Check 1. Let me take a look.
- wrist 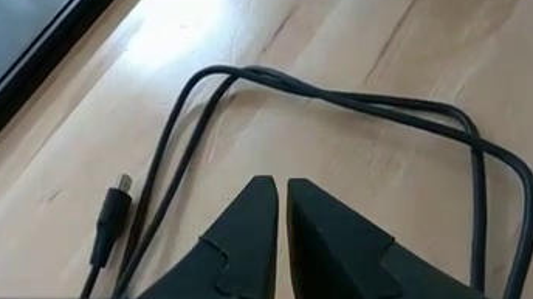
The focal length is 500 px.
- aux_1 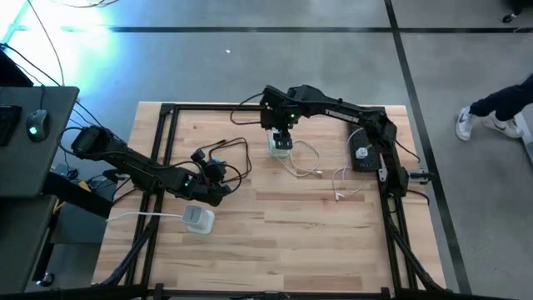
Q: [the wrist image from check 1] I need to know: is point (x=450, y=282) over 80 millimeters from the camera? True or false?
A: false
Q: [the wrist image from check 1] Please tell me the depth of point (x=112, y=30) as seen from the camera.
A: around 358 millimeters
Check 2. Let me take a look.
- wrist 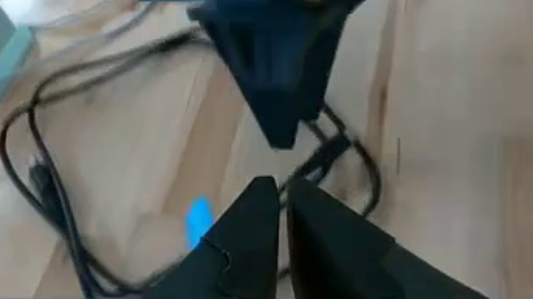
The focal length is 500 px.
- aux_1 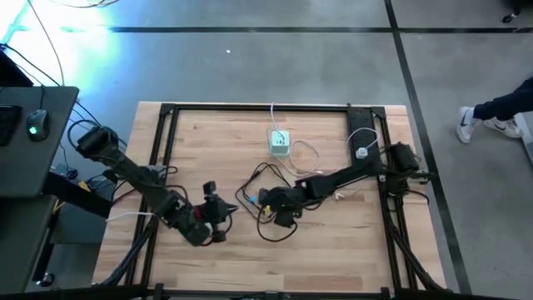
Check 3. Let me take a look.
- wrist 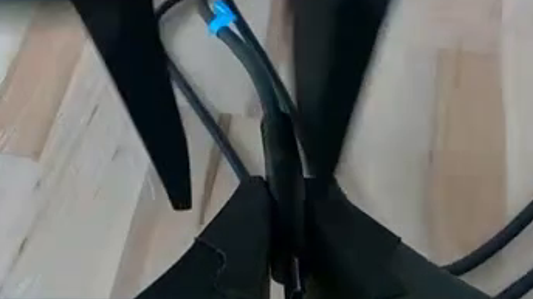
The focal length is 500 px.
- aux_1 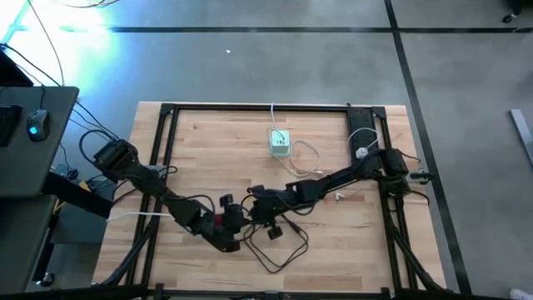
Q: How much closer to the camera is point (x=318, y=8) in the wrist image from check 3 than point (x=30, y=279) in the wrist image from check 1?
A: 174 millimeters
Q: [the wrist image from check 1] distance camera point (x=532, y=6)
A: around 230 millimeters
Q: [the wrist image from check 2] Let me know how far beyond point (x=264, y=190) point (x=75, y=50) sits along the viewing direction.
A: around 274 millimeters
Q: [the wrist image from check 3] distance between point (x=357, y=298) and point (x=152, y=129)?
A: around 50 millimeters
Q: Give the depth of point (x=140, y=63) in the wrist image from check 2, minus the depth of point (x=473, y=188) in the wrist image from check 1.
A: 157 millimeters
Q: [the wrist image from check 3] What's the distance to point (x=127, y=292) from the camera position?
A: around 177 millimeters
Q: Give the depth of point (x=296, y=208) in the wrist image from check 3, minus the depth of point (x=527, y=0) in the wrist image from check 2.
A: -249 millimeters
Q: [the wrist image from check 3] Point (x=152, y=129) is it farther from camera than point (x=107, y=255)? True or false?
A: false
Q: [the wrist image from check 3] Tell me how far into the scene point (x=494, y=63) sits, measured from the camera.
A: around 215 millimeters
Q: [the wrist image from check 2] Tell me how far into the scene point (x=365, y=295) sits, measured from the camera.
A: around 63 millimeters
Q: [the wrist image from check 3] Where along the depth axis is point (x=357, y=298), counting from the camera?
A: around 65 millimeters
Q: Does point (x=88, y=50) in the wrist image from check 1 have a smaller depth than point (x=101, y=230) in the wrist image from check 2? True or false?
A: false
